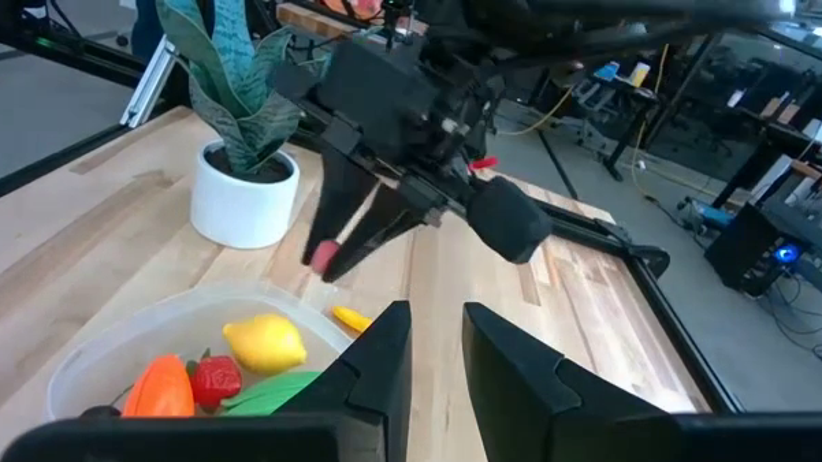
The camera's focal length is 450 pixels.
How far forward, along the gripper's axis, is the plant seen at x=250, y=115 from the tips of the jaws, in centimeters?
29.2 cm
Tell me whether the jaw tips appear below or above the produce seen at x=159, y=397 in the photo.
Above
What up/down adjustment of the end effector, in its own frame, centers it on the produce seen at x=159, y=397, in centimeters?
Down: 11.2 cm
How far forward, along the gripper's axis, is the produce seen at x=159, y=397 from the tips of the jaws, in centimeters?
10.8 cm
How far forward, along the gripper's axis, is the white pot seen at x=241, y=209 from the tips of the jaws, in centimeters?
30.1 cm
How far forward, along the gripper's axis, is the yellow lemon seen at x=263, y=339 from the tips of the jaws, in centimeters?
16.9 cm
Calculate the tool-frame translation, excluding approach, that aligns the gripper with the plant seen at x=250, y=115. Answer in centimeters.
Left: 14.1 cm, then up: 2.6 cm
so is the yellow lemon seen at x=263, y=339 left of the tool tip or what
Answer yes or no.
Yes
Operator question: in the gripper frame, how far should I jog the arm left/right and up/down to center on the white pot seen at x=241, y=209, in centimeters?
Left: 16.2 cm, then down: 5.9 cm
